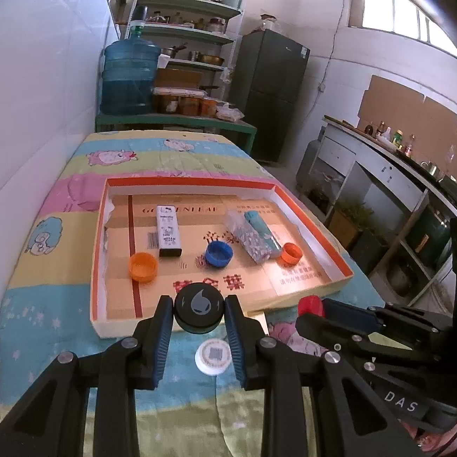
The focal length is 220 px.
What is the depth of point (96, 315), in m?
0.146
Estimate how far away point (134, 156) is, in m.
0.445
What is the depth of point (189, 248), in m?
0.252
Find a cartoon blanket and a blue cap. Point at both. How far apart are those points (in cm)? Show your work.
Cartoon blanket: at (197, 413), depth ~ 12.7 cm
Blue cap: at (218, 254), depth ~ 24.7 cm
Offset across the image ~ 11.8 cm
Depth offset = 24.7 - 12.7 = 12.0 cm
Straight-line distance = sqrt(offset across the image**2 + depth offset**2) = sqrt(11.8**2 + 12.0**2) = 16.8 cm
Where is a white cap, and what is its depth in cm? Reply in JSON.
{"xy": [212, 357], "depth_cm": 15.4}
